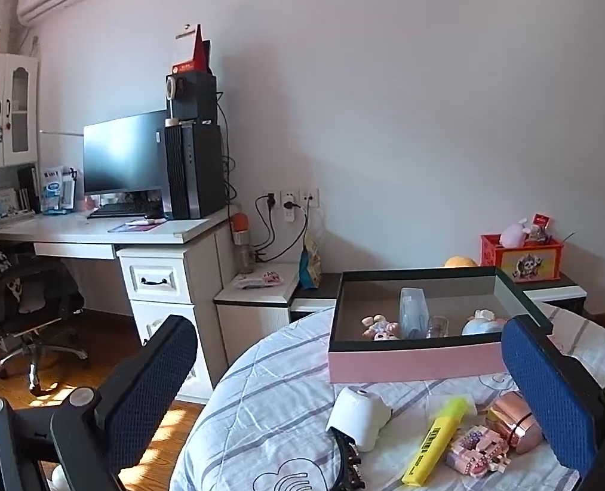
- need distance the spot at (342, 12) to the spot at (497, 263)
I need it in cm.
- 126.5 cm
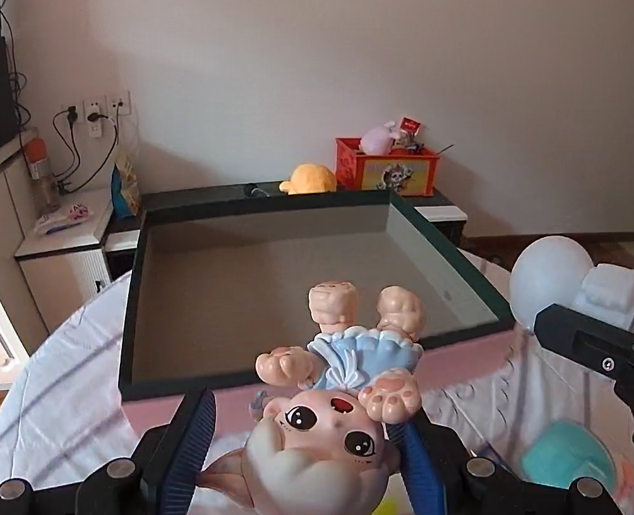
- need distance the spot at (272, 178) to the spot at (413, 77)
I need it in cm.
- 67.5 cm
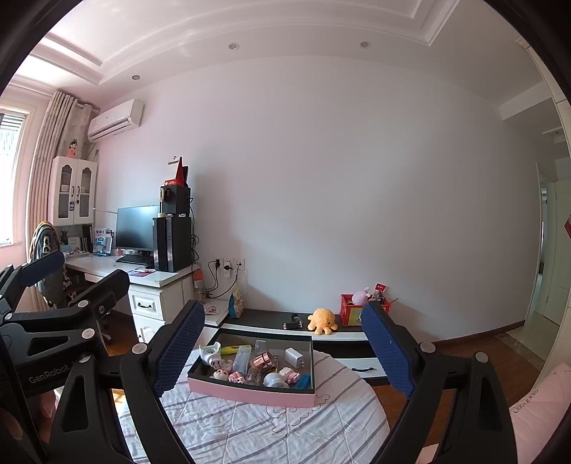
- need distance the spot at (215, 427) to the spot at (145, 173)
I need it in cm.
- 200.5 cm
